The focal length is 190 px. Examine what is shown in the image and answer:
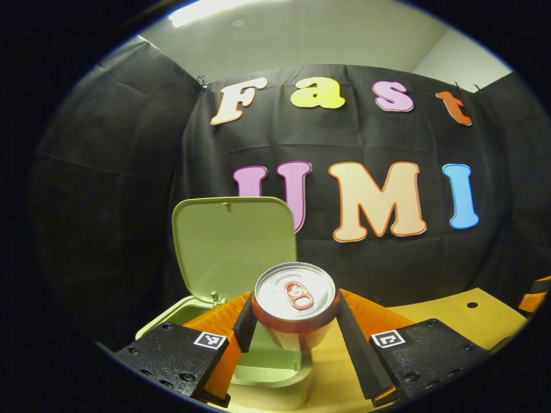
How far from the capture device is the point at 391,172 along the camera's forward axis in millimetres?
540

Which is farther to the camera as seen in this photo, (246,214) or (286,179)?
(286,179)

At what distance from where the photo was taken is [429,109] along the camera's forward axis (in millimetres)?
480

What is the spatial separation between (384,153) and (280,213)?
0.549 m

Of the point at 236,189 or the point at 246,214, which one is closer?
the point at 246,214

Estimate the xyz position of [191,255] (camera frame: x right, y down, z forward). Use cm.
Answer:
(-13.1, 8.4, 25.4)

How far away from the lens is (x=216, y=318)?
0.299ft

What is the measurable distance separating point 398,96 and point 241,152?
75.5 cm

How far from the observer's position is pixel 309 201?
620mm

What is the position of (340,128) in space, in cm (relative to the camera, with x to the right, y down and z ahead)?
(23.7, -34.1, 60.6)

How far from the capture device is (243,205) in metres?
0.240

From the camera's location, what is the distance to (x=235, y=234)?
0.246 metres

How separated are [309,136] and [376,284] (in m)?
0.677

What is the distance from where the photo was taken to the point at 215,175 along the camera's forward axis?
2.465ft

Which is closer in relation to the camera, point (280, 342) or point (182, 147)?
point (280, 342)

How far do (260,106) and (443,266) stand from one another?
1.082 m

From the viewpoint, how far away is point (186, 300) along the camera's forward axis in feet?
0.814

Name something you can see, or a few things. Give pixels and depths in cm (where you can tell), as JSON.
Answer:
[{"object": "pale green garbage bin", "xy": [270, 361]}, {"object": "red pop can", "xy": [295, 304], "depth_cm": 10.2}]
